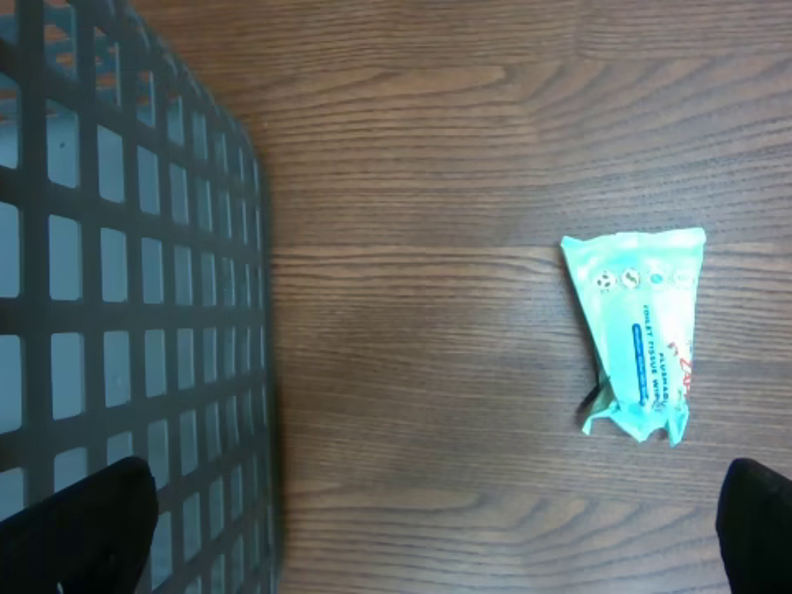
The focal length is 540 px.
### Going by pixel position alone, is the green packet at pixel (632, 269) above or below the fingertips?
In the photo, the green packet at pixel (632, 269) is above the fingertips.

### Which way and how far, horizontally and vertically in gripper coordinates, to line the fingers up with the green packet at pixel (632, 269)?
You'd move 12.4 centimeters right and 5.5 centimeters down.

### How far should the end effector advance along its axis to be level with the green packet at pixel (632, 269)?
About 22.9 centimeters along the axis.

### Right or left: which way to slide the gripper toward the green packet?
Should be right.

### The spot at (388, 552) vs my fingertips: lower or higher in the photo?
The spot at (388, 552) is lower in the photo.

